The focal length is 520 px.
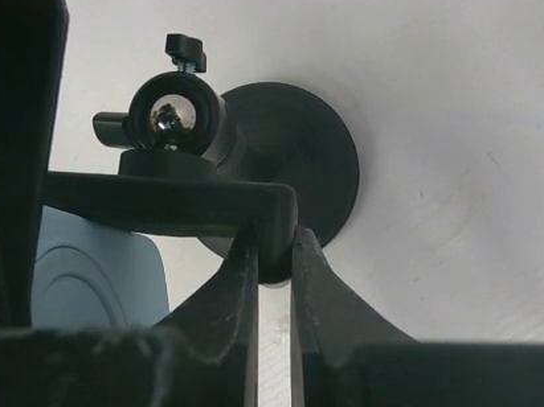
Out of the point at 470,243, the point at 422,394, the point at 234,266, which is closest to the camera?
the point at 422,394

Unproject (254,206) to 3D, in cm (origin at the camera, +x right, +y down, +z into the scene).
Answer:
(-0.4, 0.1, 12.9)

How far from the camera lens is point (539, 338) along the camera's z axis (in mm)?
268

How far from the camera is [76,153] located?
0.385m

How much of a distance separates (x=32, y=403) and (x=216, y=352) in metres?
0.040

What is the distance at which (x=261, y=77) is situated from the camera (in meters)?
0.337

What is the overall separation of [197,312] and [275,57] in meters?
0.270

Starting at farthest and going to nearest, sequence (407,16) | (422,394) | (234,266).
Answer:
(407,16) → (234,266) → (422,394)

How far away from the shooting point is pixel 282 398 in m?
0.314

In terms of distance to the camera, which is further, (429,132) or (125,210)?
(429,132)

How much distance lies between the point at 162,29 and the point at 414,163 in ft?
0.668

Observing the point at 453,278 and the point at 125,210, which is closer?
the point at 125,210

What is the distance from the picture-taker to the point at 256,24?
13.43 inches

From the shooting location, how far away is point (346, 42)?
12.52 inches

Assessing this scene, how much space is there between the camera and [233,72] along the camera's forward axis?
0.344 metres

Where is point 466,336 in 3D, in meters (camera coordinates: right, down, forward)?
(0.106, 0.072, 0.281)

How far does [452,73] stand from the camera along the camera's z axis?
0.294 meters

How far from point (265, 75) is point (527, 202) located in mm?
175

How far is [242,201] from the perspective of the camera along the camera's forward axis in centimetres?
12.9

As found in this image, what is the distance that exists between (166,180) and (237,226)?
0.021 metres

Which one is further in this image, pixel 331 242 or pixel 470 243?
pixel 331 242

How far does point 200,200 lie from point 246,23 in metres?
0.247

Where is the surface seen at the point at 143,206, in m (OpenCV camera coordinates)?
(-0.032, 0.001, 0.130)
